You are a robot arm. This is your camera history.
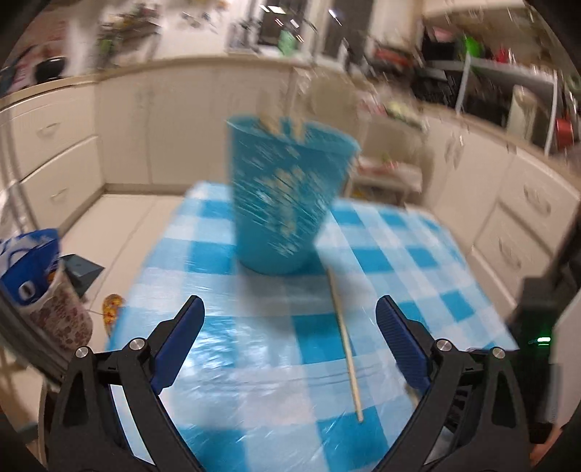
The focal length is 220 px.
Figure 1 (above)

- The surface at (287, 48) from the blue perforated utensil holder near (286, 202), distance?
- ~162.9 centimetres
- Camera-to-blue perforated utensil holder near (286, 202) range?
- ~19.5 centimetres
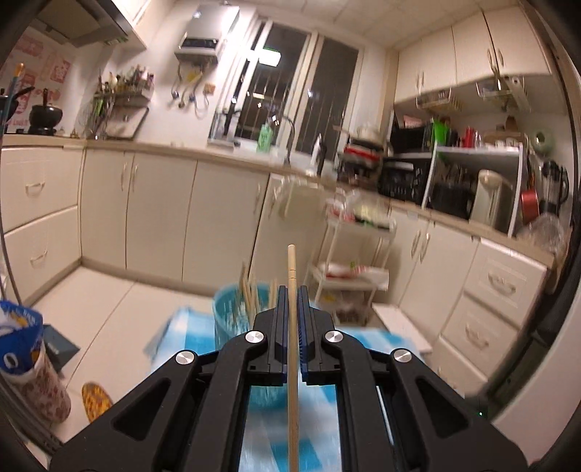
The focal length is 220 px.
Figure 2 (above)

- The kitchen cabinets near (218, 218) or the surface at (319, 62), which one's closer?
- The kitchen cabinets near (218, 218)
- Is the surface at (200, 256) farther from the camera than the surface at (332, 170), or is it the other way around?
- The surface at (332, 170)
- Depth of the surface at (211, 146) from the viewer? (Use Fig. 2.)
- ~147.7 centimetres
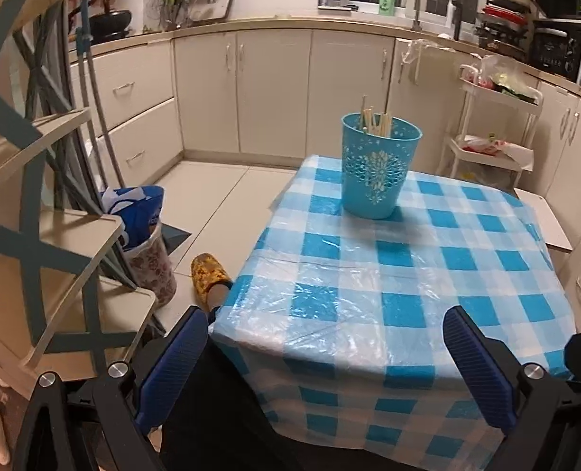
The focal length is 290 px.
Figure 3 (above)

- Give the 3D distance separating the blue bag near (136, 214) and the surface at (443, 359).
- ~72.0 centimetres
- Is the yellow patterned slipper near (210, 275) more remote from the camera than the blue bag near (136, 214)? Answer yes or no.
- Yes
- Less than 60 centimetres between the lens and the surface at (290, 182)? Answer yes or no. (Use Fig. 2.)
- No
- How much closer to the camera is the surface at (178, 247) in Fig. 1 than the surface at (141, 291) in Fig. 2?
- 77.4 centimetres
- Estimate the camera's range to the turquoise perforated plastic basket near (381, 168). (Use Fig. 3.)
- ~42.7 centimetres
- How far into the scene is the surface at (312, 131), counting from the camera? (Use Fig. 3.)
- ~139.9 centimetres
